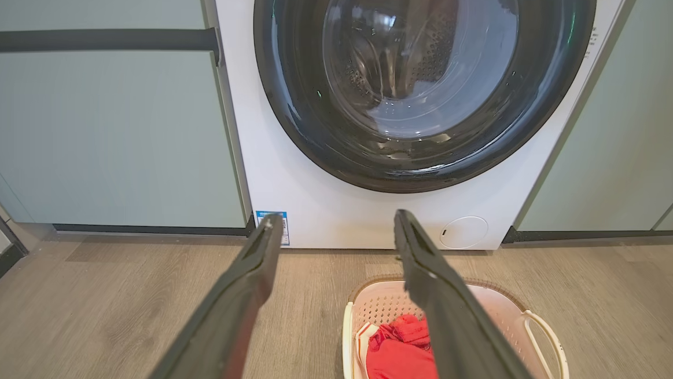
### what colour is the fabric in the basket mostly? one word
red

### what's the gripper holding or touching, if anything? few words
nothing, jaws are empty

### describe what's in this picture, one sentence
A gripper's two open jaws are in front of a front-loading washing machine set between cabinets, with a laundry basket holding some clothing on the wood-look floor.

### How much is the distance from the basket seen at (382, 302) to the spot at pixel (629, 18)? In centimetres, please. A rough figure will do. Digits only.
62

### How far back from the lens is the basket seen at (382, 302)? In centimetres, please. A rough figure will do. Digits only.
52

